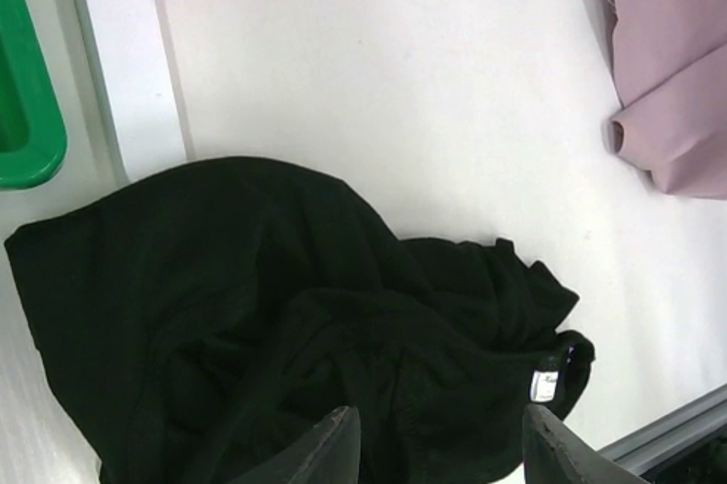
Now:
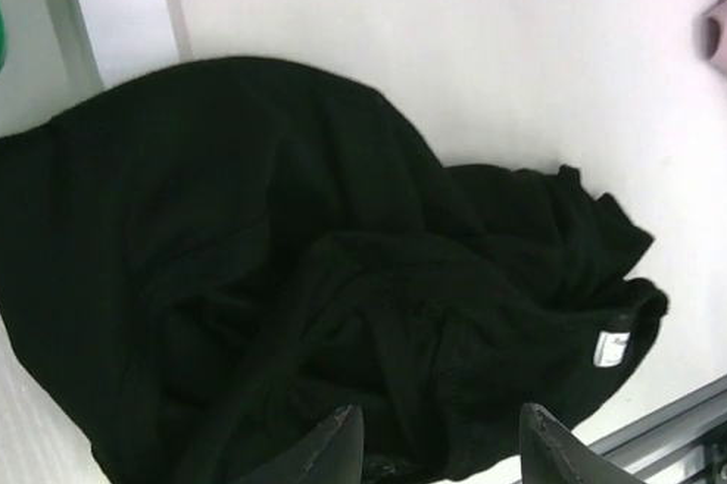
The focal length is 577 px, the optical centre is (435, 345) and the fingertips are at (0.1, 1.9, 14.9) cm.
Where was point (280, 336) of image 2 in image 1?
[265, 371]
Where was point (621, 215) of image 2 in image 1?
[551, 278]
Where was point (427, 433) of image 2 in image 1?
[388, 461]
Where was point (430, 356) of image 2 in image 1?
[390, 394]
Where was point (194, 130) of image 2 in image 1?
[200, 212]
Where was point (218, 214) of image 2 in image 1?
[217, 274]
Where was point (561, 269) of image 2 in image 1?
[497, 321]
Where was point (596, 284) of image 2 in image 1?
[529, 334]
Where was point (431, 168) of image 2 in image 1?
[387, 239]
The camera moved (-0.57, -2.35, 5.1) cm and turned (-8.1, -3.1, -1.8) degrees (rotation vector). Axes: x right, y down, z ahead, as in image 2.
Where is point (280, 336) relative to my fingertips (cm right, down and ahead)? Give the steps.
In image 1: (265, 371)
Lens distortion: small
Without the rotation = (265, 371) rotated by (8.1, 3.1, 1.8) degrees = (298, 285)
Parallax in y = 285 − 336 = -51 px
Pixels from centre = 285 − 345 = -60 px
Depth = (focal length × move down − pixels from centre × move ahead) / parallax = (577 × (-2.35) − (-60) × 5.1) / (-51) = (-1355.95 − (-306)) / (-51) = -1049.95 / (-51) = 20.6 cm
Right of the camera = (x − centre x) × depth / focal length = (280 − 435) × 20.6 / 577 = -5.5 cm
Down from the camera = (y − centre y) × depth / focal length = (336 − 345) × 20.6 / 577 = -0.3 cm
From the fingertips = (right, down, depth) − fingertips = (-5.5, -0.3, 20.6) − (0.1, 1.9, 14.9) = (-5.6, -2.2, 5.7) cm
Between the fingers? no
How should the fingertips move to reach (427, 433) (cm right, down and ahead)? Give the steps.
In image 1: (388, 461)
Lens distortion: small
Without the rotation = (388, 461) rotated by (8.1, 3.1, 1.8) degrees = (418, 377)
Parallax in y = 377 − 433 = -56 px
Pixels from centre = 377 − 345 = 32 px
Depth = (focal length × move down − pixels from centre × move ahead) / parallax = (577 × (-2.35) − 32 × 5.1) / (-56) = (-1355.95 − 163.2) / (-56) = -1519.15 / (-56) = 27.1 cm
Right of the camera = (x − centre x) × depth / focal length = (427 − 435) × 27.1 / 577 = -0.4 cm
Down from the camera = (y − centre y) × depth / focal length = (433 − 345) × 27.1 / 577 = 4.1 cm
From the fingertips = (right, down, depth) − fingertips = (-0.4, 4.1, 27.1) − (0.1, 1.9, 14.9) = (-0.5, 2.2, 12.2) cm
Between the fingers? no
